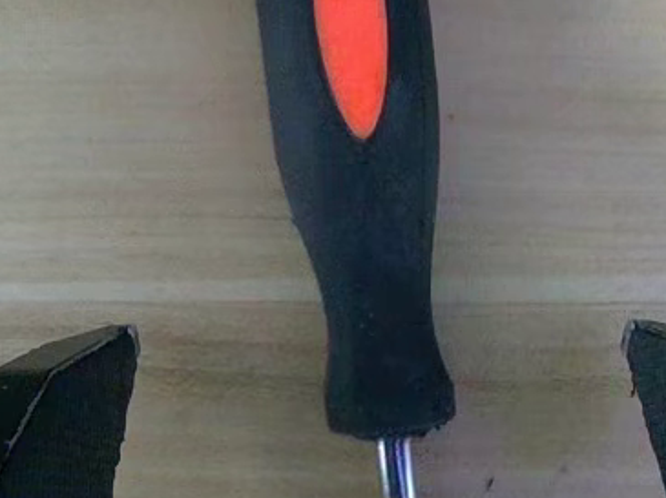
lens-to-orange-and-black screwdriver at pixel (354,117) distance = 4.0 inches.
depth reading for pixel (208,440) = 4.5 inches.
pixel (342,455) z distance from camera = 4.4 inches.
